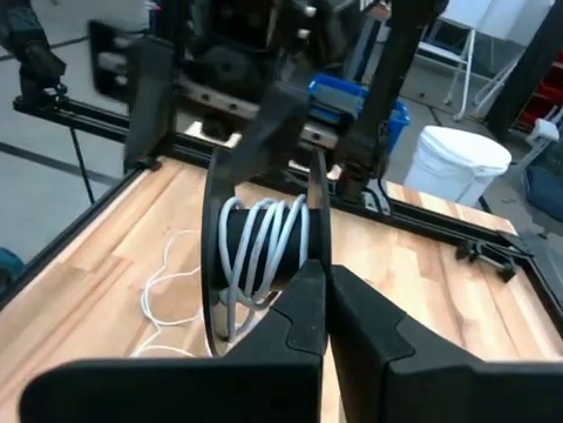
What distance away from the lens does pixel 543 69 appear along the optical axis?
3.50 metres

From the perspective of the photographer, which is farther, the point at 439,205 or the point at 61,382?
the point at 439,205

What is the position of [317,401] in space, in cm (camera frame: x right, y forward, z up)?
(0.3, 3.6, -1.8)

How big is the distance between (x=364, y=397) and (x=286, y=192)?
0.64 m

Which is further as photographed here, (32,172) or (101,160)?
(101,160)

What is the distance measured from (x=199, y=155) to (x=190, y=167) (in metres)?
0.03

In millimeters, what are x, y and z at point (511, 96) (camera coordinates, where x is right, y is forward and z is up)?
(2352, 3801, 1167)

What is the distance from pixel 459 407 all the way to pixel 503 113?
4.61 m

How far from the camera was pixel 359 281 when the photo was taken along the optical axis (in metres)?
0.09

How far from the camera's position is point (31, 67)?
65.8cm

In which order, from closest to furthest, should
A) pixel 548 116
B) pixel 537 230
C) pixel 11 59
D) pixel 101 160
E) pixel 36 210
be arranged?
pixel 36 210, pixel 101 160, pixel 537 230, pixel 11 59, pixel 548 116

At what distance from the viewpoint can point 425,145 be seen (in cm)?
173.3

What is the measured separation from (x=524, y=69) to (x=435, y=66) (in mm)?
1595

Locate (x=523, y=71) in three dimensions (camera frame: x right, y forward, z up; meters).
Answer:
(2.410, 3.700, 1.394)

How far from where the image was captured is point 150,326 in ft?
1.37

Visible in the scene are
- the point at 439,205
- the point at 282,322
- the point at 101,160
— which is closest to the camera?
the point at 282,322

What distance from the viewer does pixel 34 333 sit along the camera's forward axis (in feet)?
1.24

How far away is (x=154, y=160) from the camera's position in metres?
0.68

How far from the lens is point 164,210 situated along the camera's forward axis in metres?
0.58

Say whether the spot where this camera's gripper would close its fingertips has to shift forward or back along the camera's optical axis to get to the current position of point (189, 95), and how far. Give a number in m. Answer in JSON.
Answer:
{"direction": "forward", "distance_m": 0.145}

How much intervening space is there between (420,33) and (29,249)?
1474 millimetres

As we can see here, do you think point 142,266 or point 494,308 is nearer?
point 142,266

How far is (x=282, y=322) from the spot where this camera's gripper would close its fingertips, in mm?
41

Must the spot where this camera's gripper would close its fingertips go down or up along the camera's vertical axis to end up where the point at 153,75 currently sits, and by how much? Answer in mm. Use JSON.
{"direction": "up", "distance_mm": 100}

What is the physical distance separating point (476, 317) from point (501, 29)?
4.64 metres

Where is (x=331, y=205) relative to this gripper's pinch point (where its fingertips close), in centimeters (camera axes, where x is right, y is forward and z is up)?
(8.0, 60.0, 3.1)

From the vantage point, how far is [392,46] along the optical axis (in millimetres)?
545
